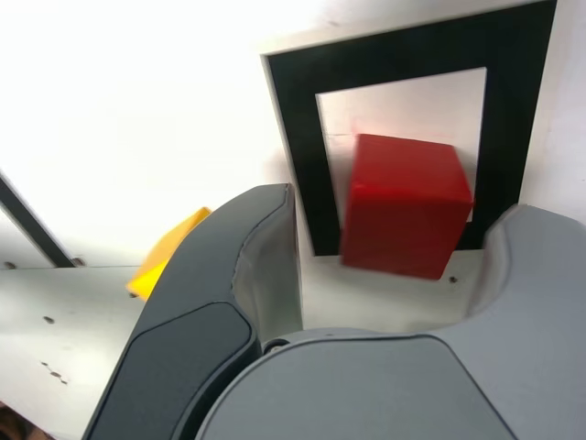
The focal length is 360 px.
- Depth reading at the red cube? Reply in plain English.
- The distance between the lens and the red cube is 4.7 inches.
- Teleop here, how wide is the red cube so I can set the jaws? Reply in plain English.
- The breadth of the red cube is about 1.6 inches.
